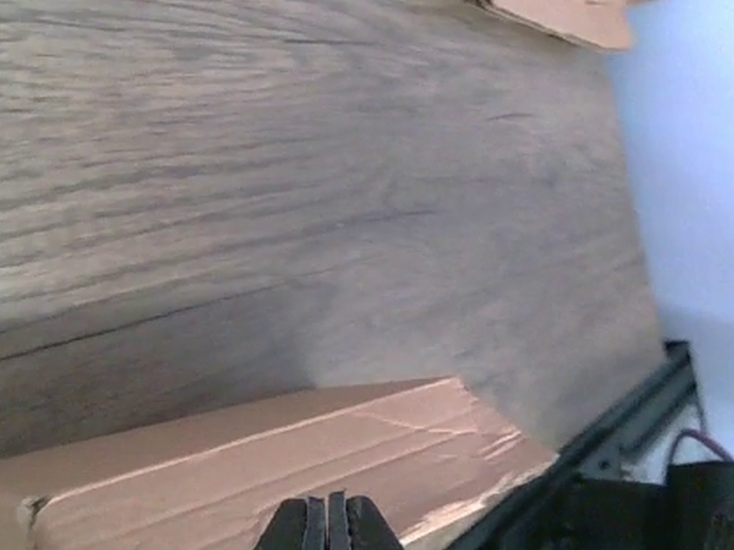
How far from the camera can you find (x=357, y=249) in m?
0.39

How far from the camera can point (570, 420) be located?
1.775ft

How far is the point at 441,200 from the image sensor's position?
45.1cm

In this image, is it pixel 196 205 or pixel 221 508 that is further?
pixel 196 205

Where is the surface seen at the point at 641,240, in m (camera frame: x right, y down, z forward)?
(0.266, -0.033, 0.689)

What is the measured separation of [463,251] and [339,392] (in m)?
0.19

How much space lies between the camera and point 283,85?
35.9cm

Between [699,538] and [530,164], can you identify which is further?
[530,164]

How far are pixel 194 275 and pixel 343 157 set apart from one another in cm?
12.3

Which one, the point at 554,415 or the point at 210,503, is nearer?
the point at 210,503

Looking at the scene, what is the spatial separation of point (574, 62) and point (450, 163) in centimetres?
23.9

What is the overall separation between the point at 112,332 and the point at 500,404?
0.931 ft

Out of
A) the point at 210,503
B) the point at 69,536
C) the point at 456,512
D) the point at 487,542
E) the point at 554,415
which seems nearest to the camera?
the point at 69,536

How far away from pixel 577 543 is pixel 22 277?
0.40 metres

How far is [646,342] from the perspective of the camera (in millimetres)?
668

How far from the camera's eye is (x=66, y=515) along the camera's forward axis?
0.16 m

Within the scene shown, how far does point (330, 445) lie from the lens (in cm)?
21.7

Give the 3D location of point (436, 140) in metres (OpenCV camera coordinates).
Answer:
(0.045, -0.088, 0.457)

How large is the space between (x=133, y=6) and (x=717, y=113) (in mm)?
575

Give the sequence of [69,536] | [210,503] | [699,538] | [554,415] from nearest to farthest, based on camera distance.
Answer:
[69,536] < [210,503] < [699,538] < [554,415]

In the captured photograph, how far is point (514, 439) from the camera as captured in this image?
263mm

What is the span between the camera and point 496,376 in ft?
1.55

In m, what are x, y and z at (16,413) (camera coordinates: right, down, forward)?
(-0.126, 0.050, 0.240)
